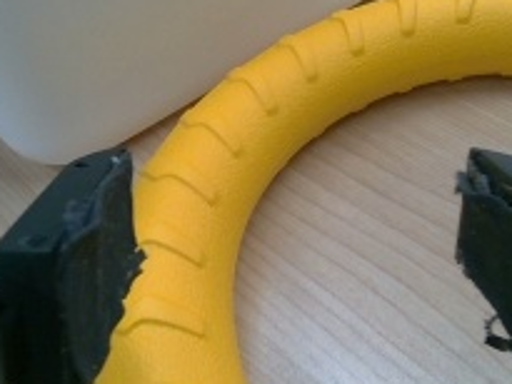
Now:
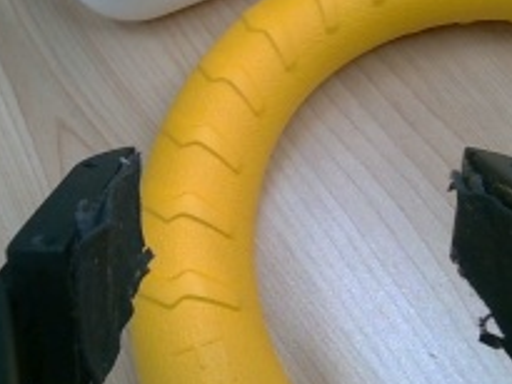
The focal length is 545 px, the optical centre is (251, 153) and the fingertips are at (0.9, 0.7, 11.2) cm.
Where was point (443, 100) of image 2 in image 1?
[408, 164]
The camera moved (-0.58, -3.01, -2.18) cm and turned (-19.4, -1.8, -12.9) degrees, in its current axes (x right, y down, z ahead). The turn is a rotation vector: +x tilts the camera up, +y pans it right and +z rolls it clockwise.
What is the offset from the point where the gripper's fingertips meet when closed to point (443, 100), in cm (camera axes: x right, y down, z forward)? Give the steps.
Same point in image 1: (408, 164)
Lens distortion: small
With the camera's turn undone = (408, 164) rotated by (19.4, 1.8, 12.9) degrees = (448, 14)
Parallax in y = 14 - 100 = -86 px
Pixels from centre = 14 - 153 = -139 px
Depth = (focal length × move down - pixels from centre × move ahead) / parallax = (545 × (-3.01) - (-139) × (-2.18)) / (-86) = (-1640.45 - 303.02) / (-86) = -1943.47 / (-86) = 22.6 cm
Right of the camera = (x - centre x) × depth / focal length = (443 - 251) × 22.6 / 545 = 8.0 cm
Down from the camera = (y - centre y) × depth / focal length = (100 - 153) × 22.6 / 545 = -2.2 cm
Offset = (right, down, depth) - fingertips = (8.0, -2.2, 22.6) - (0.9, 0.7, 11.2) = (7.1, -2.9, 11.4) cm
Between the fingers? no
